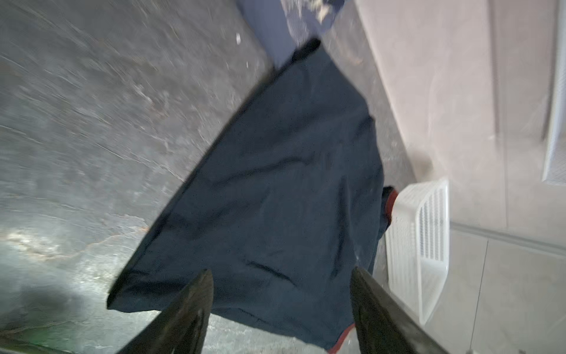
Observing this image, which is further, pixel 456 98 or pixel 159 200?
pixel 456 98

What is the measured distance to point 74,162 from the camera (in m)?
0.191

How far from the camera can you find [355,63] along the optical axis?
1.507 feet

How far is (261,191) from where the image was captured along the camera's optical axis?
0.322 metres

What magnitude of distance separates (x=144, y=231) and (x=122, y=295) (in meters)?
0.064

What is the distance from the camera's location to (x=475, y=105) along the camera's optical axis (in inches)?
19.60

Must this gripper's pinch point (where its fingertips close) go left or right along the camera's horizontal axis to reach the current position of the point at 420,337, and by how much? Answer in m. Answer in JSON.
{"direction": "right", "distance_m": 0.041}

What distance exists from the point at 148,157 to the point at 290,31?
0.275 meters

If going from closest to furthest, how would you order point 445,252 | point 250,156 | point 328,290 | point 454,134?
point 250,156 < point 328,290 < point 454,134 < point 445,252

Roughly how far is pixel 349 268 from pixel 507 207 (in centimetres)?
62.6

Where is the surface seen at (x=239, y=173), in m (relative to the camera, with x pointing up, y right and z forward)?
(-0.003, -0.064, 0.297)

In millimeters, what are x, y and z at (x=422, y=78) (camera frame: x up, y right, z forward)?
(228, 367, 518)

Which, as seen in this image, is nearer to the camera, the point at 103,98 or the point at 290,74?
the point at 103,98

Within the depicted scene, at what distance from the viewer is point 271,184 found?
333mm

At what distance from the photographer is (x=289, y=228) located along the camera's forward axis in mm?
363

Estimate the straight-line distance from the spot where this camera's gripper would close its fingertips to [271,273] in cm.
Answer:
26.8

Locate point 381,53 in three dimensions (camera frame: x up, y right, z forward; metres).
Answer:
(0.290, 0.261, 0.520)

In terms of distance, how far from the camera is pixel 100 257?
207 mm

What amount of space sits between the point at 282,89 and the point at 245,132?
9.7cm

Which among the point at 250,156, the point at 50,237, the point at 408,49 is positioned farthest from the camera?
the point at 408,49

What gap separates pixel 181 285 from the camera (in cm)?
25.5

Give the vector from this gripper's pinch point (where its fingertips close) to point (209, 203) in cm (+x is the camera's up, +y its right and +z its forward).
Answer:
(1.0, -9.8, 17.7)

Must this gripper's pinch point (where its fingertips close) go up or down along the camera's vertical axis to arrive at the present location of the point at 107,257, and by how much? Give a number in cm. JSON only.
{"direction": "down", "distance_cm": 3.4}

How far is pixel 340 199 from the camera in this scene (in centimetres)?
45.2

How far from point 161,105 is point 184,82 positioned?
0.127ft

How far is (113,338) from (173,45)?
31.8 centimetres

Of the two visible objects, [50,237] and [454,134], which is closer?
[50,237]
